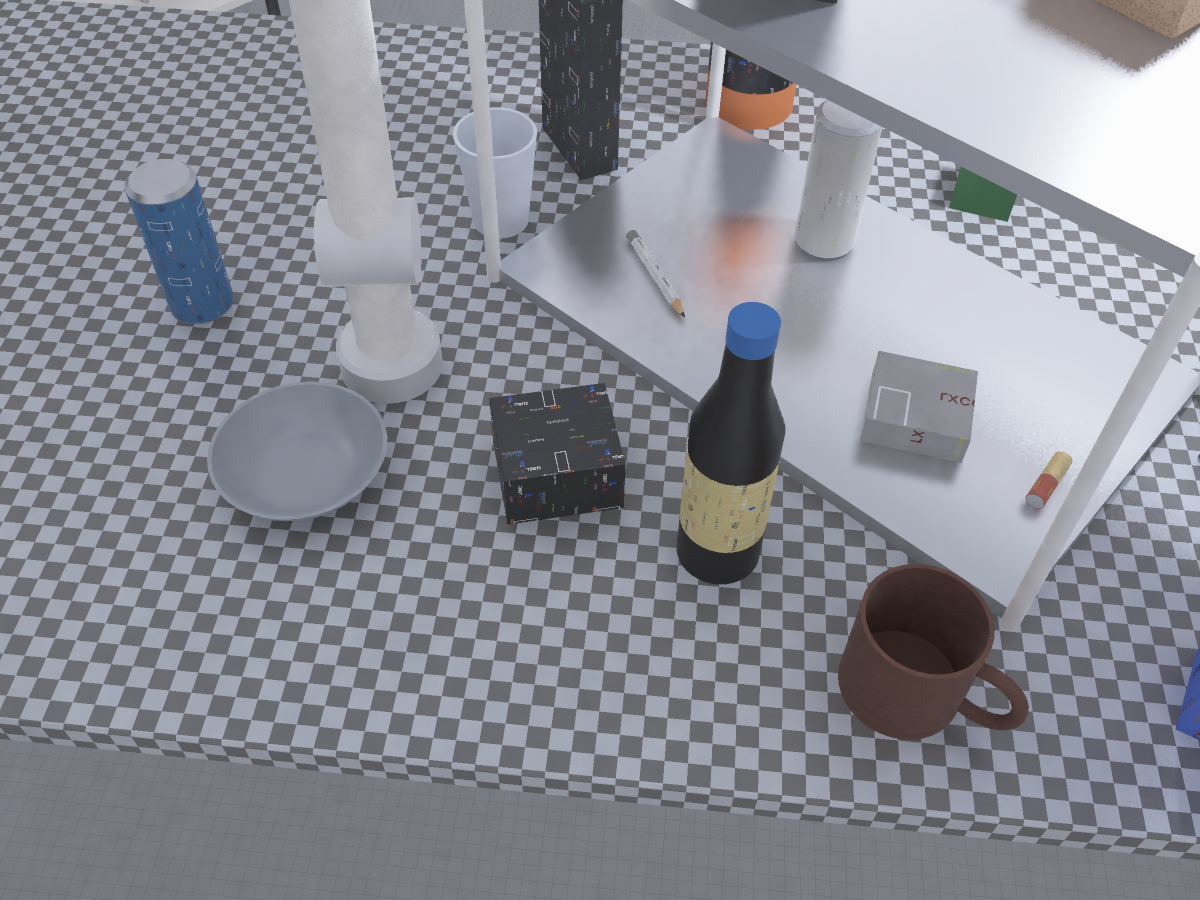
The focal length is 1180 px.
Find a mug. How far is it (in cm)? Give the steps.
Pixel: (924, 640)
Edges: (920, 564), (937, 732)
Apparent span = √((937 - 920)² + (732 - 564)²) = 169 px
Physical span ≈ 10.7 cm
Depth = focal length × physical span / apparent span = 1180 × 10.7 / 169 = 74.7 cm
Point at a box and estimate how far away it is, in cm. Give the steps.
Pixel: (920, 406)
Edges: (868, 396), (972, 417)
Apparent span = √((972 - 868)² + (417 - 396)²) = 106 px
Physical span ≈ 7.7 cm
Depth = focal length × physical span / apparent span = 1180 × 7.7 / 106 = 85.7 cm
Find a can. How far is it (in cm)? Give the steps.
Pixel: (180, 240)
Edges: (153, 160), (207, 322)
Apparent span = √((207 - 153)² + (322 - 160)²) = 171 px
Physical span ≈ 13.8 cm
Depth = focal length × physical span / apparent span = 1180 × 13.8 / 171 = 95.2 cm
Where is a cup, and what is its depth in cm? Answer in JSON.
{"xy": [507, 168], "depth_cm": 99.0}
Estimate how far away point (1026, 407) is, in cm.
92.1
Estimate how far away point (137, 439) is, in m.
0.908
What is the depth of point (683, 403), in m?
0.936
